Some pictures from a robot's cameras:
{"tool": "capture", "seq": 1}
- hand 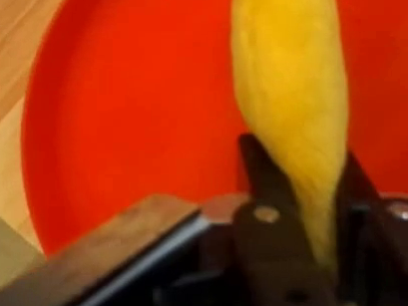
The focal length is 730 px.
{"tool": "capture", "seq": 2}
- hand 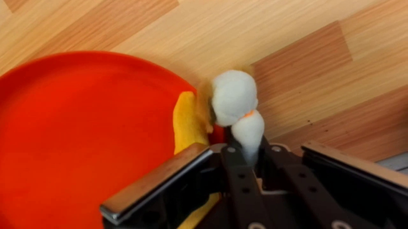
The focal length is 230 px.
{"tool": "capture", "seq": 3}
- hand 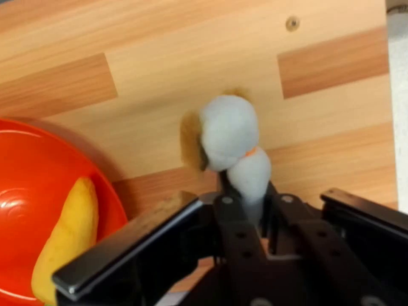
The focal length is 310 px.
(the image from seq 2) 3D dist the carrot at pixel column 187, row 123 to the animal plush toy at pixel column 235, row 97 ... 4 centimetres
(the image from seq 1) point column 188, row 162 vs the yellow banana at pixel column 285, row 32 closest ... the yellow banana at pixel column 285, row 32
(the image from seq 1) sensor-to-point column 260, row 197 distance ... 14 centimetres
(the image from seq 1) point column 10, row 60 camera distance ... 24 centimetres
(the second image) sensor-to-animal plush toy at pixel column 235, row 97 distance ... 14 centimetres
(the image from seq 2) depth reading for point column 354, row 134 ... 17 centimetres
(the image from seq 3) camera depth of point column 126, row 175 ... 23 centimetres
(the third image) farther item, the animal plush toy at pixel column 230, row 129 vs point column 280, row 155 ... point column 280, row 155
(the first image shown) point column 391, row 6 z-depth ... 22 centimetres
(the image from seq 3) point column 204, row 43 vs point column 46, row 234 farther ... point column 46, row 234
